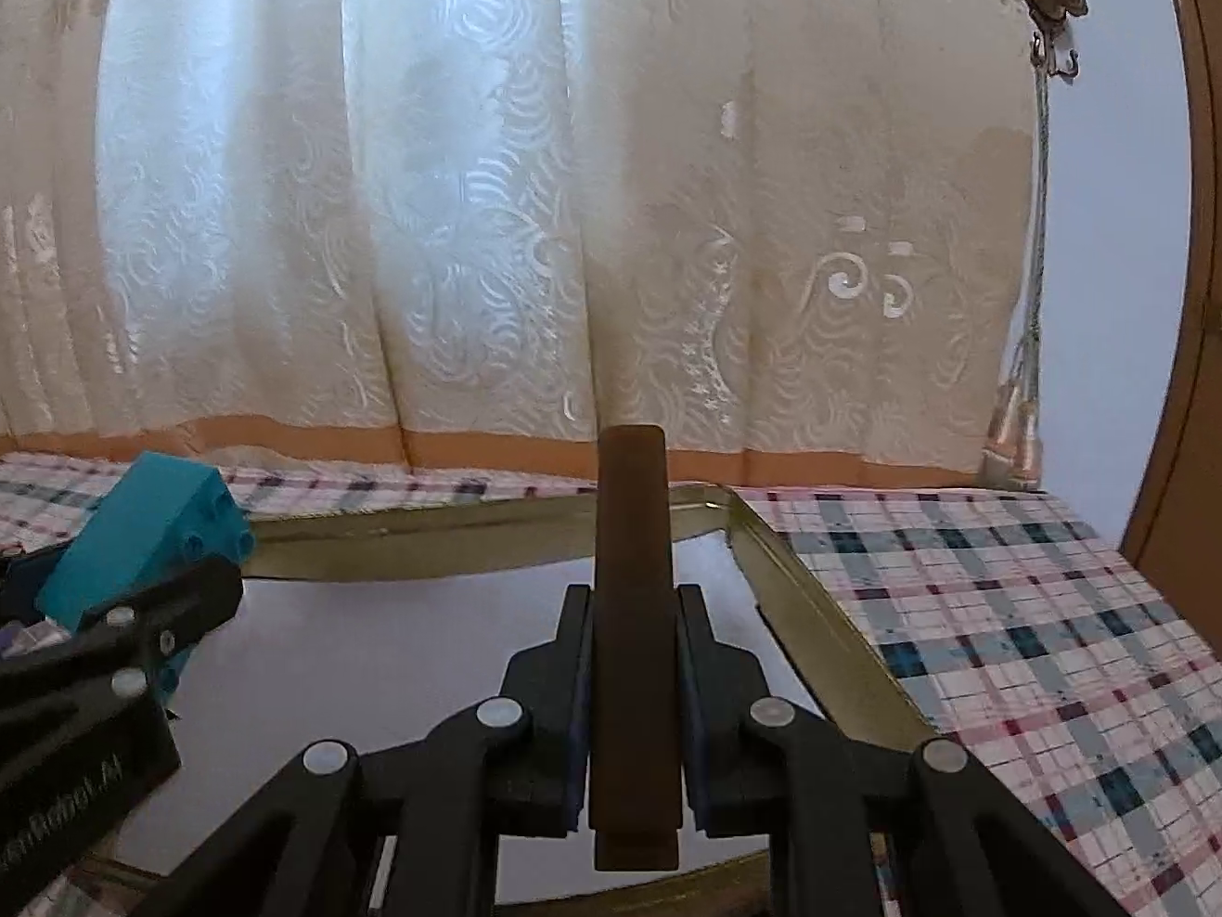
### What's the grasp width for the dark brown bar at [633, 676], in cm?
Close to 1.5 cm.

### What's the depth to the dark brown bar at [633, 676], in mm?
98 mm, roughly.

